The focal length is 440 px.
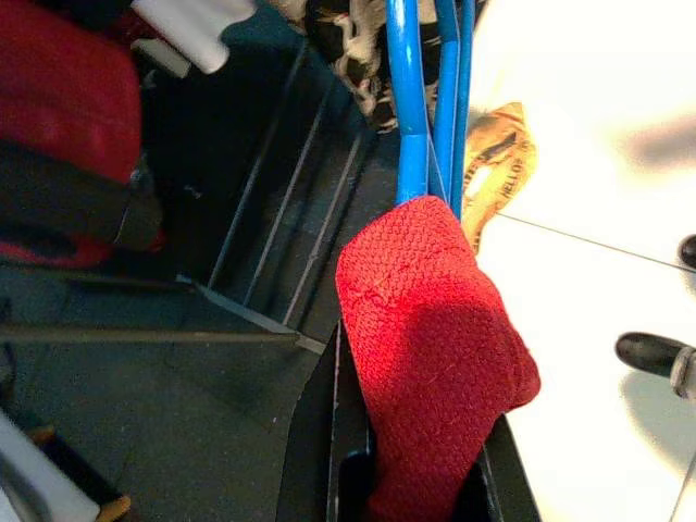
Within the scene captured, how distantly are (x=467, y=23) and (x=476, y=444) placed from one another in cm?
17.4

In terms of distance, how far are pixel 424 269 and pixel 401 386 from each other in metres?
0.02

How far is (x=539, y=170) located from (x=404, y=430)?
926mm

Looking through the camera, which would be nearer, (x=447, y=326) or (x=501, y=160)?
(x=447, y=326)

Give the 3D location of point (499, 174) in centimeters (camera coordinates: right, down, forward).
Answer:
(29.8, -16.9, 87.5)

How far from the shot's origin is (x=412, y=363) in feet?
0.21

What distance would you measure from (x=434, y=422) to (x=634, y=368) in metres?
0.87

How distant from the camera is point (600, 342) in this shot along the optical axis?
78.1 cm

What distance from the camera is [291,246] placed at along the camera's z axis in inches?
41.30

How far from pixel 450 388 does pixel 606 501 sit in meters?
0.88

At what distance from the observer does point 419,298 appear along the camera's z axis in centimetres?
6.7

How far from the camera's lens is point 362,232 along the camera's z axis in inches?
3.01

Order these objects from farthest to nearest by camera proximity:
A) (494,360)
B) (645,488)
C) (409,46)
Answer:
(645,488)
(409,46)
(494,360)

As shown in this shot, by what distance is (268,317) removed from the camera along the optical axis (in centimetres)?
102.5

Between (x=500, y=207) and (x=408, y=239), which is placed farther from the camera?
(x=500, y=207)

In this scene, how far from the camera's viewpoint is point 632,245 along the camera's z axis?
2.613 feet

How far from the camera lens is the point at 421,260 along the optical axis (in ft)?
0.23

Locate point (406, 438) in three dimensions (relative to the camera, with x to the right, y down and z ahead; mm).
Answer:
(8, 25, 62)

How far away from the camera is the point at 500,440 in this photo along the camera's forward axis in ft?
0.21

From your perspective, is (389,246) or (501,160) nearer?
(389,246)

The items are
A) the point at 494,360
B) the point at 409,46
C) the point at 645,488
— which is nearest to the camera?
the point at 494,360

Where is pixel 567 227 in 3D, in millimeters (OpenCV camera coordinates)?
(419, -61, 847)

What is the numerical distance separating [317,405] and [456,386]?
0.03 m
